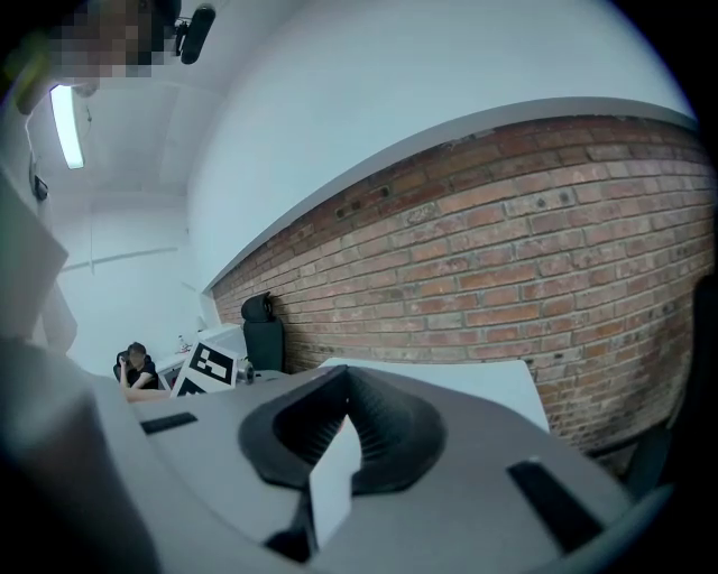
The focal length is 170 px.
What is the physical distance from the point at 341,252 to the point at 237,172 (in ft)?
2.648

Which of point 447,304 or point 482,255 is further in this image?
point 447,304

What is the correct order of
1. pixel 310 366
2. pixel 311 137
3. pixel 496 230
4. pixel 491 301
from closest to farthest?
pixel 496 230 < pixel 491 301 < pixel 311 137 < pixel 310 366

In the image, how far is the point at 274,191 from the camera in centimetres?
59.2

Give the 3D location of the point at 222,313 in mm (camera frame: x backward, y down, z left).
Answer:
(-1694, 342, 1601)

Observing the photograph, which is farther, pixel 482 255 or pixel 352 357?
pixel 352 357

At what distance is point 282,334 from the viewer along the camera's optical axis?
76.8 centimetres

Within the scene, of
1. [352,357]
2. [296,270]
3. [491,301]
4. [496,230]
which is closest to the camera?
[496,230]

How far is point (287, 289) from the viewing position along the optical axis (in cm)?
87.7

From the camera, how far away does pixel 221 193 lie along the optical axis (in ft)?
2.900

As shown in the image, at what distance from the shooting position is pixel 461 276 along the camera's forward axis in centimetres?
44.9

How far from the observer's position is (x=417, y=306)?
535 millimetres

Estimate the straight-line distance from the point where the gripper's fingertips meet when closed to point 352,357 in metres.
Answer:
0.672

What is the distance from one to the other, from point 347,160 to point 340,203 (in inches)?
7.90

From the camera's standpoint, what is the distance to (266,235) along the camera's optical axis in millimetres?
750

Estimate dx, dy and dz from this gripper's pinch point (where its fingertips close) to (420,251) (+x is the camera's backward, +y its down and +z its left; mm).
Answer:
(-393, -155, -201)

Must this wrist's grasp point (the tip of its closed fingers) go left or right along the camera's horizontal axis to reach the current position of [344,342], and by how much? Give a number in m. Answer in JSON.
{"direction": "left", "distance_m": 0.048}

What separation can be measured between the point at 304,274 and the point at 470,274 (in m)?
0.675

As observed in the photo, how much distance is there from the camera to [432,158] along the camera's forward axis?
1.361 ft

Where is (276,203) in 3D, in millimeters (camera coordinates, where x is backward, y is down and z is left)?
(-597, -322, 319)

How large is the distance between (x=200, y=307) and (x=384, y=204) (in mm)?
2442

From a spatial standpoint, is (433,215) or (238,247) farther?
(238,247)

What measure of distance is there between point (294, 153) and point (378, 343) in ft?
2.579

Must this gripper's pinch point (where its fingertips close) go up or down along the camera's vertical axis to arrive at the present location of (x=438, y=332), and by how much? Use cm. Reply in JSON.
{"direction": "down", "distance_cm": 10.3}

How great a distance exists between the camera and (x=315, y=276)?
2.455ft

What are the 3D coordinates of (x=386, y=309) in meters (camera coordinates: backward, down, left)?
(-0.597, 0.091, -0.104)

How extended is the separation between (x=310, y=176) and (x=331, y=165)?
90 millimetres
